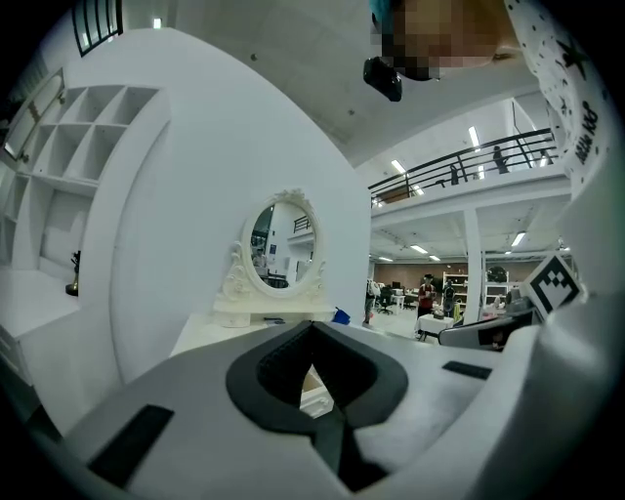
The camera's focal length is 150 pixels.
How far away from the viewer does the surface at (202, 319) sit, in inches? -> 23.2in.
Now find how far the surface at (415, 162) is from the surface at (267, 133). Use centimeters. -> 555.2cm.
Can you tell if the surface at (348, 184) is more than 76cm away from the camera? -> Yes.
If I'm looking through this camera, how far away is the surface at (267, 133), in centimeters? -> 88.3cm.
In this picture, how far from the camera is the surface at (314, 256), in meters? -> 1.048m.
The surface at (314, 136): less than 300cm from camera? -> Yes.
